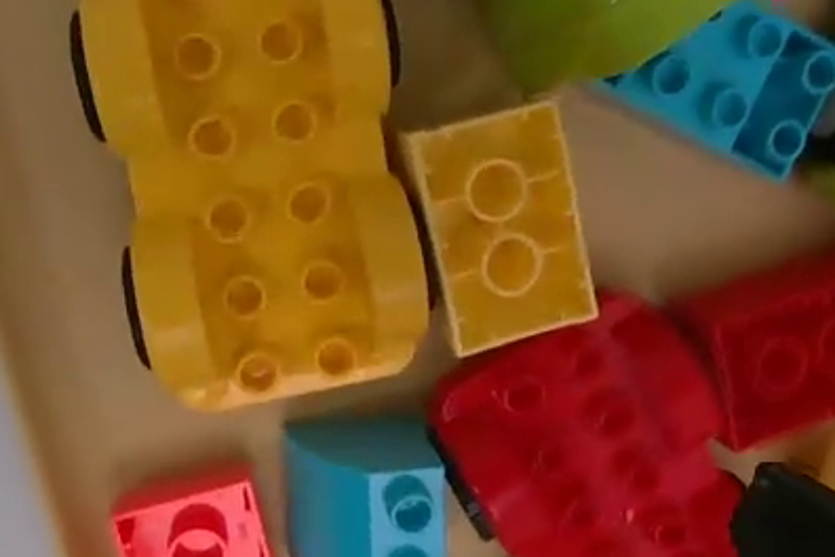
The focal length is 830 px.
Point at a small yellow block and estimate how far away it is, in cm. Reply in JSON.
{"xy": [500, 233], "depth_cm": 17.0}
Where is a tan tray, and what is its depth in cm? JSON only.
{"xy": [74, 393], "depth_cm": 18.6}
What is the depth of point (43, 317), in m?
0.183
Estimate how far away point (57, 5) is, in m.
0.177
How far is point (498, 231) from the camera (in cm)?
17.0
